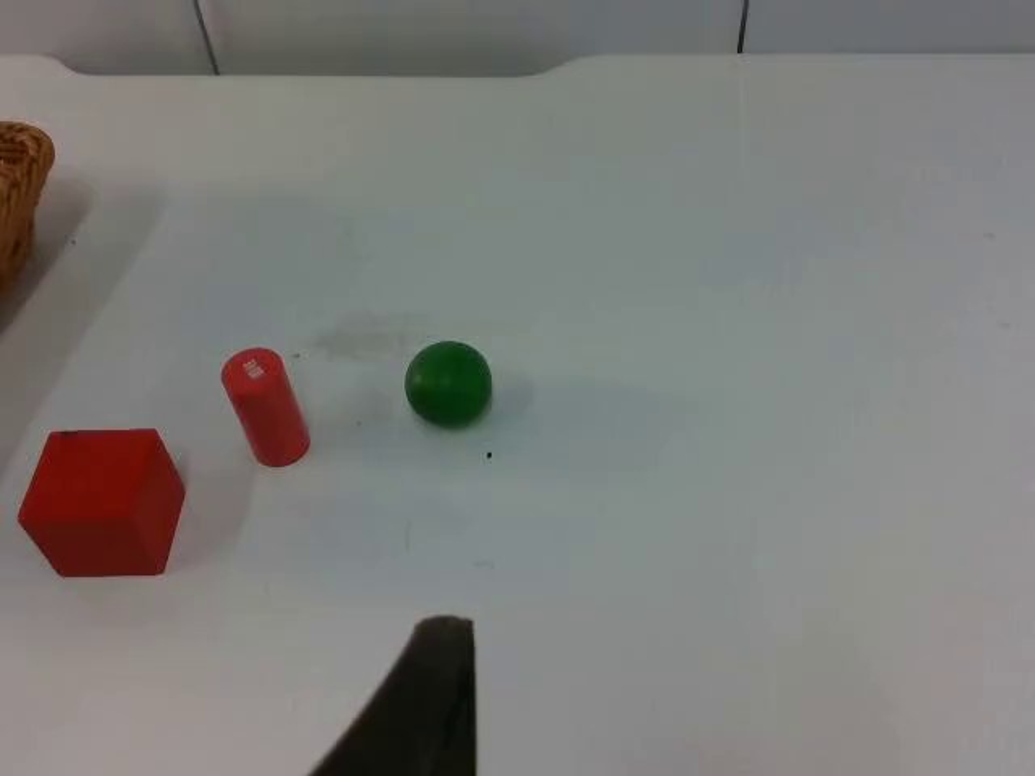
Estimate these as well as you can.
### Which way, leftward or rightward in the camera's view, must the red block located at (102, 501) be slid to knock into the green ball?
rightward

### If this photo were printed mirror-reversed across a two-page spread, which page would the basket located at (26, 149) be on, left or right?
right

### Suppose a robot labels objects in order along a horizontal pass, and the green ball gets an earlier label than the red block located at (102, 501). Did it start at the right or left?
right

